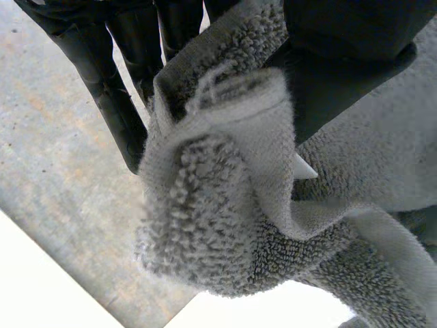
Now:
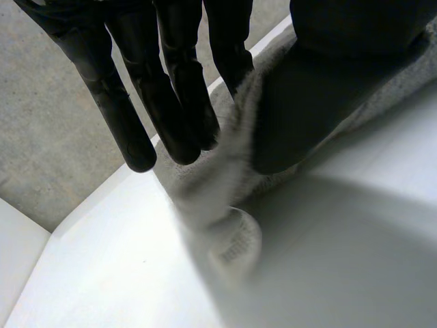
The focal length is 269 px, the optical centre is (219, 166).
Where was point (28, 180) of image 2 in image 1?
[132, 298]
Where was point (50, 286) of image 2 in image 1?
out of view
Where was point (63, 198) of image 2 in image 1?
[158, 314]
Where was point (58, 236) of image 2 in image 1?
out of view
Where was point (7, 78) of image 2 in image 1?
[124, 215]
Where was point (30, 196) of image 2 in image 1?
[132, 312]
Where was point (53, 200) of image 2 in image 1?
[150, 315]
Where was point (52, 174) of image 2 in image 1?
[151, 292]
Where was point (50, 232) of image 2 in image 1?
out of view
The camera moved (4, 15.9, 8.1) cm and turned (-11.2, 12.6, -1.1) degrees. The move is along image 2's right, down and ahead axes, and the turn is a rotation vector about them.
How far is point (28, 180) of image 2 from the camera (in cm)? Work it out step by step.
In image 1: (132, 298)
Lens distortion: small
Without the rotation = (132, 298) rotated by (11.2, -12.6, 1.1) degrees = (68, 245)
Shift in y = 245 − 180 = 65 px
Pixels from centre = 245 − 166 = 79 px
Depth = (focal length × move down − pixels from centre × move ahead) / shift = (269 × 15.9 − 79 × 8.1) / 65 = (4277.1 − 639.9) / 65 = 3637.2 / 65 = 56.0 cm
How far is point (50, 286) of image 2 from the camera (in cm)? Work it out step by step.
In image 1: out of view, so can't triangulate
Depth ≈ 31.4 cm
